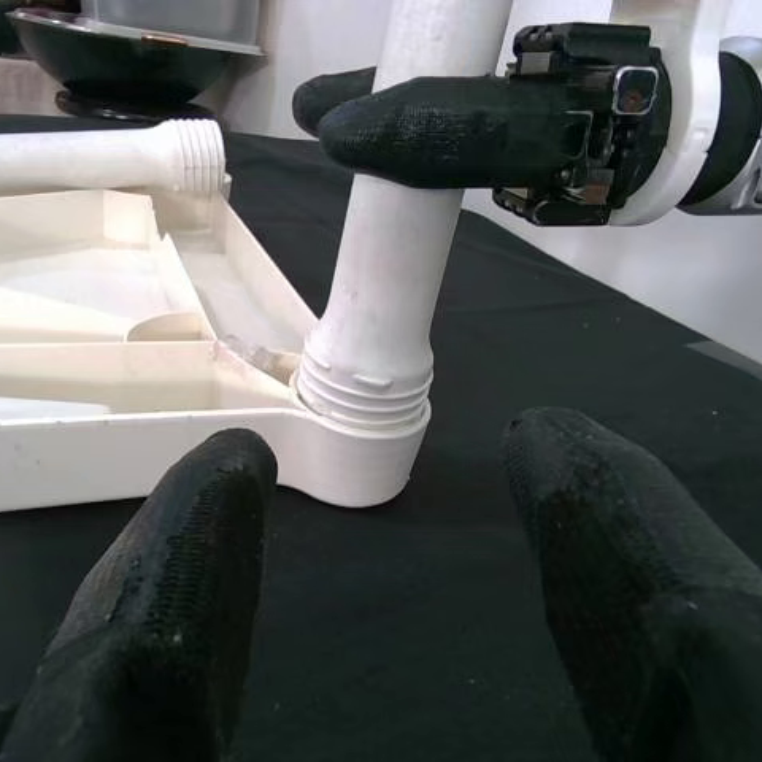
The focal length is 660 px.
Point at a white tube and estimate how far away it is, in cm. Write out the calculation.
Location: (180, 151)
Endpoints: (30, 133), (31, 190)
Size in the image = √((31 - 30)² + (190 - 133)²) = 57 px
Real size ≈ 3.3 cm
Depth = focal length × real size / size in the image = 660 × 3.3 / 57 = 38.2 cm
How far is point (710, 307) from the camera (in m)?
0.524
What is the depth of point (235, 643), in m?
0.073
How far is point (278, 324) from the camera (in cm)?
36.1
